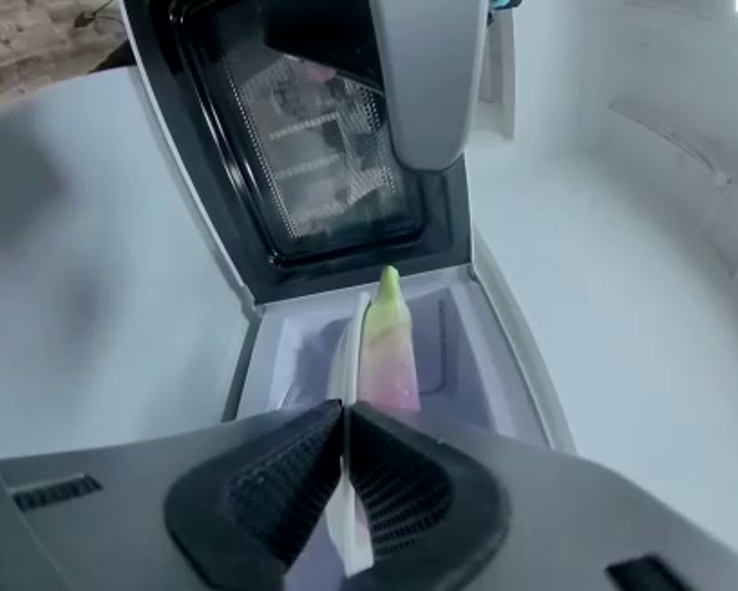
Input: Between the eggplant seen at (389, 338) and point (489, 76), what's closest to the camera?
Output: The eggplant seen at (389, 338).
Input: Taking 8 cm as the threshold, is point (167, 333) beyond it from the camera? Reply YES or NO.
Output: YES.
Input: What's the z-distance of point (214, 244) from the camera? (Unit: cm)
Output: Roughly 25.1 cm.
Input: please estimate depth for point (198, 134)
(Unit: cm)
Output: Roughly 18.8 cm.
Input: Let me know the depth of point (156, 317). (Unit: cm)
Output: Roughly 17.8 cm.
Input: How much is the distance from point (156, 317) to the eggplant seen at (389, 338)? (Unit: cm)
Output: Roughly 17.7 cm.
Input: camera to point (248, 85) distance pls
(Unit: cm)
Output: Roughly 17.4 cm.
